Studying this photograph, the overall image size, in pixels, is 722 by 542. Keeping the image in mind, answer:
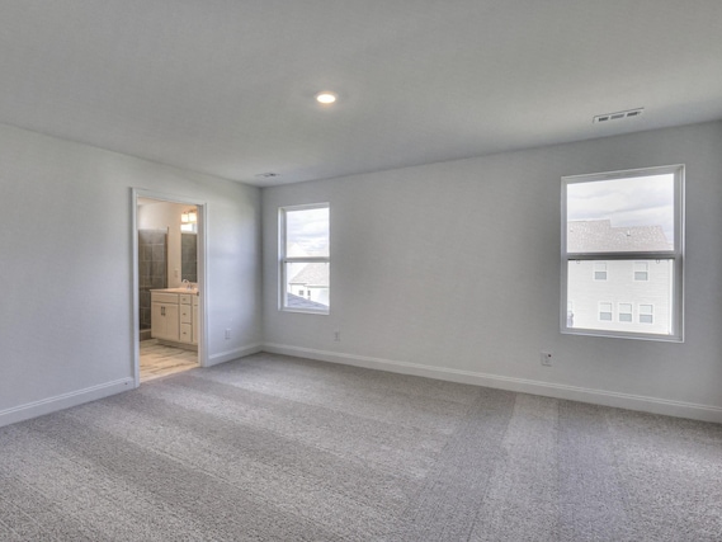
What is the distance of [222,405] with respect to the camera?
3.35m

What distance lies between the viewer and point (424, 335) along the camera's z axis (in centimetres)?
430

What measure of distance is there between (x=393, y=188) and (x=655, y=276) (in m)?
2.61

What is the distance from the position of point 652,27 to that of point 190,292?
545 cm

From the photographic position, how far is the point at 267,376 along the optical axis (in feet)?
13.9

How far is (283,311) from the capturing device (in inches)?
208

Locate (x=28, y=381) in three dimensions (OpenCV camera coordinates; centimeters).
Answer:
(-275, 91, 299)

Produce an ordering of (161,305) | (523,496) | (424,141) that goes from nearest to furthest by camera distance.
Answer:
(523,496)
(424,141)
(161,305)

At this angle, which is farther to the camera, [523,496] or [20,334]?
[20,334]

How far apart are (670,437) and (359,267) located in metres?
3.19

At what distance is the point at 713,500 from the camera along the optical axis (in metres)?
2.12

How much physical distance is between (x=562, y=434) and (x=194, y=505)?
8.38 feet

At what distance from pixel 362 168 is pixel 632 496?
11.9 ft

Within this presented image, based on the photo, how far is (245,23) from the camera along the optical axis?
5.68ft

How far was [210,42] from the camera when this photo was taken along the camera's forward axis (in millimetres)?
1865

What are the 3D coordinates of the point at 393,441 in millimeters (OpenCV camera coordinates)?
(233, 1229, 2740)

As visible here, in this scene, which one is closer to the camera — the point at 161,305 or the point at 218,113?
the point at 218,113

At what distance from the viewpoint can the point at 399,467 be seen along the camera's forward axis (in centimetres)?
238

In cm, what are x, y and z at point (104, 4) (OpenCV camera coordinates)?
(-109, -114, 156)

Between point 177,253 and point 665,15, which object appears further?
point 177,253

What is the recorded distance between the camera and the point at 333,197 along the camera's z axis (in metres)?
4.86

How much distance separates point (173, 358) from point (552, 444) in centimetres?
452

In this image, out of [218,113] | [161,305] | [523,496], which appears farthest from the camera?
[161,305]
